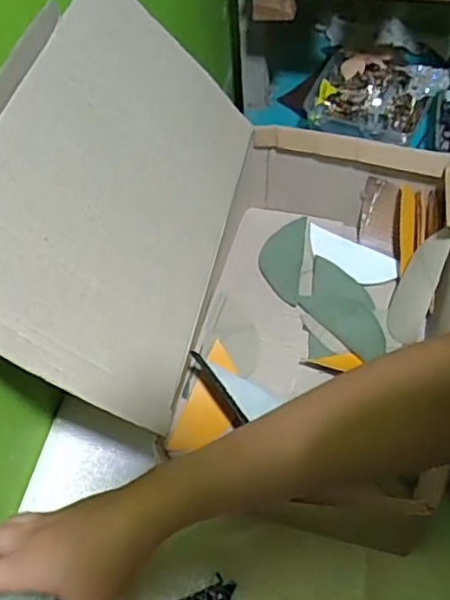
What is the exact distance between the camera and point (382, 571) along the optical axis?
1.495ft

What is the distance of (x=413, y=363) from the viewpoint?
0.337m

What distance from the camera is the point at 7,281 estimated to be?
0.359m

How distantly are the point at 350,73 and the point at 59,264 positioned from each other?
65.5 cm

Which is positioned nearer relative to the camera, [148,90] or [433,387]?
[433,387]

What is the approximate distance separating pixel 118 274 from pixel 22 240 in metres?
0.073

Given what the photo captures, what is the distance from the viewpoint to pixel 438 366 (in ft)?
1.088

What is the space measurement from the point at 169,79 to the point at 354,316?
262mm

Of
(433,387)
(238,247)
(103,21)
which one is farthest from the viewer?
(238,247)

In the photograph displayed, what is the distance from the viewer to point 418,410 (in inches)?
13.23

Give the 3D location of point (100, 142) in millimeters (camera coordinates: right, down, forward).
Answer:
(-90, -113, 439)

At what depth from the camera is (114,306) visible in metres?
0.412

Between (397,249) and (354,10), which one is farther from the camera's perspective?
(354,10)

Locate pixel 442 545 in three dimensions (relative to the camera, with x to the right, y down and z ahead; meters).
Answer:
(0.163, 0.184, 0.460)

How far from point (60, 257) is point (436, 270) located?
0.322m

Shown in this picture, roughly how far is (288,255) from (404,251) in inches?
4.50

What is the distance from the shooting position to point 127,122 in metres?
0.460

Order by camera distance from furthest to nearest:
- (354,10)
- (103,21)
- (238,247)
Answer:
(354,10) → (238,247) → (103,21)

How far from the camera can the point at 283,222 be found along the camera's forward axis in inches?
25.20

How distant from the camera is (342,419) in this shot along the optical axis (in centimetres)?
34.2

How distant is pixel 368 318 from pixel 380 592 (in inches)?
8.86

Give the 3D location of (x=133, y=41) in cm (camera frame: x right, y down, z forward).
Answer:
(-7.2, -20.2, 47.4)

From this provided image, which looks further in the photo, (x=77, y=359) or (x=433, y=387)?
(x=77, y=359)
